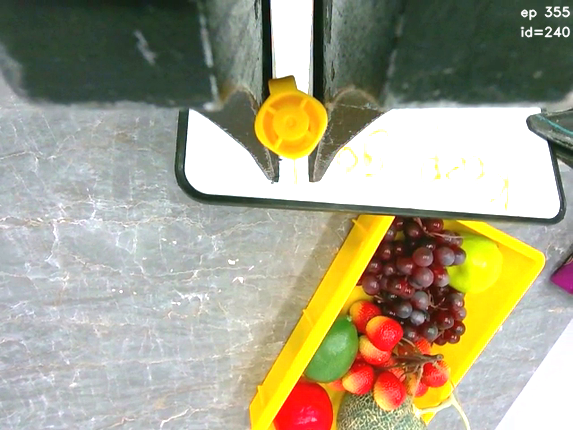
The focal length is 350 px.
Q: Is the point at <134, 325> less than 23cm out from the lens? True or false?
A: False
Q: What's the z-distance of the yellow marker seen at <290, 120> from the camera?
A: Roughly 8.1cm
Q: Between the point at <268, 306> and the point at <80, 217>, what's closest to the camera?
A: The point at <80, 217>
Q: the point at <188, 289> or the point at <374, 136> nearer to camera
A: The point at <374, 136>
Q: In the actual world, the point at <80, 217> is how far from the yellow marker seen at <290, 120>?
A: Roughly 31.1cm
